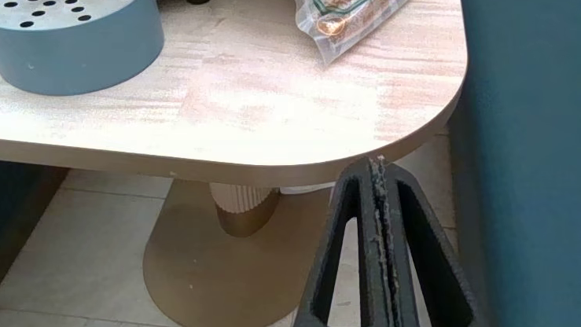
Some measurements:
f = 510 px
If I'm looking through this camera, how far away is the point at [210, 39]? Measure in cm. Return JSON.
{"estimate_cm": 40.2}
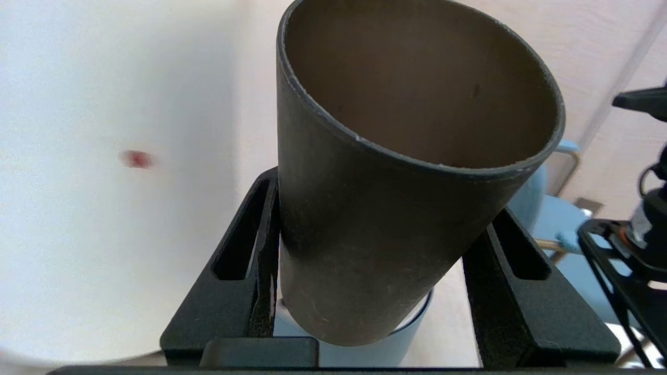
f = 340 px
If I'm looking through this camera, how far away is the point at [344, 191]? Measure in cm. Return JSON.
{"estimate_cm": 7.8}
